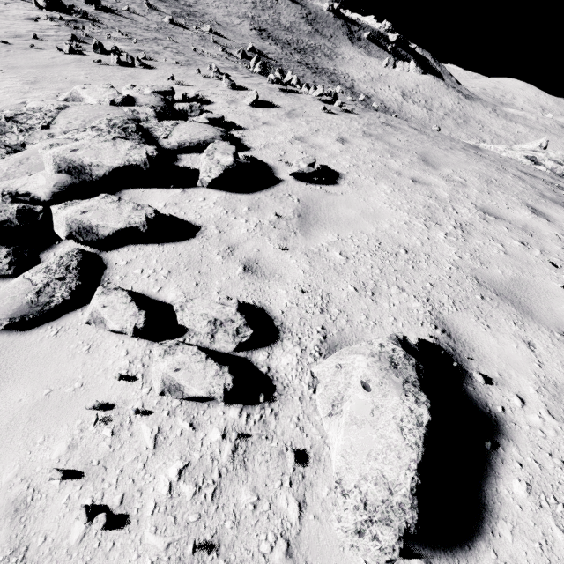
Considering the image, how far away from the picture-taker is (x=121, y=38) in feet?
62.4

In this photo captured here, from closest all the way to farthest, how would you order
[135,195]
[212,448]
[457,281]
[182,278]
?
[212,448] → [182,278] → [457,281] → [135,195]

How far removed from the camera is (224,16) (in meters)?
59.6

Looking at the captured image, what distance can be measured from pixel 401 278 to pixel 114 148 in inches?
176

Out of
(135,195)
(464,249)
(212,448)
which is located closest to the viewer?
(212,448)

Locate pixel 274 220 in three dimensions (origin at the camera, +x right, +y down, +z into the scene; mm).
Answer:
(-103, -842, 3875)

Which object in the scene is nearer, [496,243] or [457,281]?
[457,281]

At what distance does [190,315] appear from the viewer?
7.92ft

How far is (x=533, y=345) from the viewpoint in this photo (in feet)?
8.68

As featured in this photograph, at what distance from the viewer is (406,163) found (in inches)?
241

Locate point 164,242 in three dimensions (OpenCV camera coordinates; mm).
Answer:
(-1422, -474, 3408)

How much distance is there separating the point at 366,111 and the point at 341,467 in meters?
11.9

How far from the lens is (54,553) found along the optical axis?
1.54 meters

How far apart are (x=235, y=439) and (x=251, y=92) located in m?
9.43

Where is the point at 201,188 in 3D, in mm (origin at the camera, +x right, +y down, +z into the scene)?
(-1271, -1479, 4445)

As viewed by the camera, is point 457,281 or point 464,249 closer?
point 457,281

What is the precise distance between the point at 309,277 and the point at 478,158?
7.35m

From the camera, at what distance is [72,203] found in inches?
136

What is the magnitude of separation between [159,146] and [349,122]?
5510 mm

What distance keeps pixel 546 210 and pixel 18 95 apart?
40.9ft

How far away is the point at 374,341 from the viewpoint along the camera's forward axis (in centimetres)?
215

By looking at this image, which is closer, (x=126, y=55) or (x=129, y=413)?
(x=129, y=413)

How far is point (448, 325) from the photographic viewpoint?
2.74 meters
